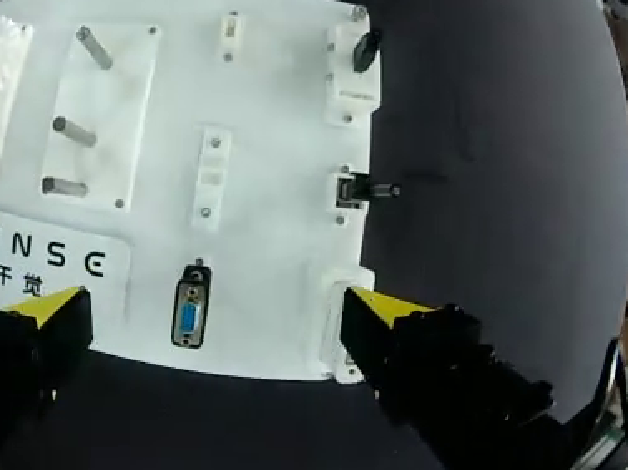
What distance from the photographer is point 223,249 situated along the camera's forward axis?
0.646 feet

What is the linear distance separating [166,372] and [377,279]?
0.484 feet

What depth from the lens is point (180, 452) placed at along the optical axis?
20.7cm

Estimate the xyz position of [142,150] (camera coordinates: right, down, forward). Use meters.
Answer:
(-0.098, -0.047, 0.181)

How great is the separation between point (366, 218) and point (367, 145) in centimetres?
4.6

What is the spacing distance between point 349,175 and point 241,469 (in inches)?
8.75

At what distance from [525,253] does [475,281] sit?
0.207ft

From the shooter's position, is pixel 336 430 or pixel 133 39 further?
pixel 336 430

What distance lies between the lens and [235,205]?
197 millimetres

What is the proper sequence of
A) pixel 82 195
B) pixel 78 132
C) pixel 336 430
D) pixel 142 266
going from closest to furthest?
pixel 78 132 → pixel 82 195 → pixel 142 266 → pixel 336 430

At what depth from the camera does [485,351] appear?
0.08 meters

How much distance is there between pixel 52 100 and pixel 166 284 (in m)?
0.14

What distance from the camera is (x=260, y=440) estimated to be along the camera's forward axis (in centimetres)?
22.0

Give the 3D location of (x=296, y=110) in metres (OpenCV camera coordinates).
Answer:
(-0.009, -0.074, 0.202)

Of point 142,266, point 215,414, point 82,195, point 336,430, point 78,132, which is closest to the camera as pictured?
point 78,132

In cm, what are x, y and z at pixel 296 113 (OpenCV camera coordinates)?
(-0.9, -7.2, 20.2)

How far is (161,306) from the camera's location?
19.0 cm

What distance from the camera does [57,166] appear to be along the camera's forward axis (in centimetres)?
16.3

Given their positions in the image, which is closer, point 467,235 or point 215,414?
point 215,414

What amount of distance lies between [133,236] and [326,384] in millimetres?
159

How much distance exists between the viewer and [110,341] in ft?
0.60

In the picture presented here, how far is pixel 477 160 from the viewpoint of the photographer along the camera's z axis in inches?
9.78

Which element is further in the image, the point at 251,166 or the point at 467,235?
the point at 467,235
